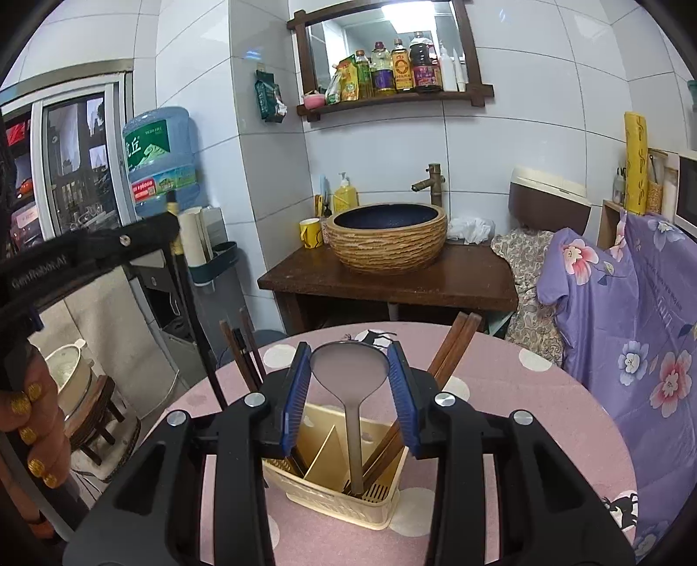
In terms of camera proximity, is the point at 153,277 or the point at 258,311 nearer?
the point at 153,277

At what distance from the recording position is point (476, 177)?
34.57 inches

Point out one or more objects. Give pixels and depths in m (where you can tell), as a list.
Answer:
- metal spoon (352,413): 0.108 m
- woven basin (387,234): 0.670 m
- round pink polka-dot table (563,410): 0.278 m
- water dispenser (161,156)
- purple flowered cloth (631,314)
- basket (335,492): 0.141 m

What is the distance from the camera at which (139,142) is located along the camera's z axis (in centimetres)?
56.1

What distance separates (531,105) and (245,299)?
4.498 ft

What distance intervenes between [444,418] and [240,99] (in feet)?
3.15

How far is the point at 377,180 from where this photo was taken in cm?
103.2

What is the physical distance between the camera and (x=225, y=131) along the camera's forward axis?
71.5 centimetres

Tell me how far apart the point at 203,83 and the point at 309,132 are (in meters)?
0.52

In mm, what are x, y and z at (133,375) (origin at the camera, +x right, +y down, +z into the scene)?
(-904, 392, 793)

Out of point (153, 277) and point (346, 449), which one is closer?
point (346, 449)

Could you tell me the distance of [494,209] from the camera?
90.5 centimetres

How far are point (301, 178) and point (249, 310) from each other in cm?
59.7

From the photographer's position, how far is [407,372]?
0.308 feet

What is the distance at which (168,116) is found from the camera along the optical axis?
590 mm

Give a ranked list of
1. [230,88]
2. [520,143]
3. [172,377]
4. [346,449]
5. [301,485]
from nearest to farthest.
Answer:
[301,485] → [346,449] → [230,88] → [520,143] → [172,377]

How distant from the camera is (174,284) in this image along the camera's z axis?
721 millimetres

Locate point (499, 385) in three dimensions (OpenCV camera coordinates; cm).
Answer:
(24.3, 16.9, 36.3)
